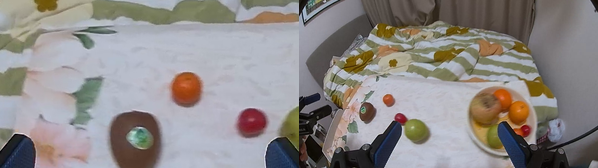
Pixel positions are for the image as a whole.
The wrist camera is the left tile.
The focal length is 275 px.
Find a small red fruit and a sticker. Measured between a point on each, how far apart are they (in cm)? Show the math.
Small red fruit: at (252, 121), depth ~ 27.9 cm
Sticker: at (135, 144), depth ~ 24.6 cm
Difference in the image plane ~ 12.5 cm
Depth difference = 27.9 - 24.6 = 3.3 cm
Straight-line distance = sqrt(difference in the image plane**2 + depth difference**2) = sqrt(12.5**2 + 3.3**2) = 12.9 cm
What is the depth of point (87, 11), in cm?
69.1
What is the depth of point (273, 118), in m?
0.304
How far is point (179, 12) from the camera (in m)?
0.608
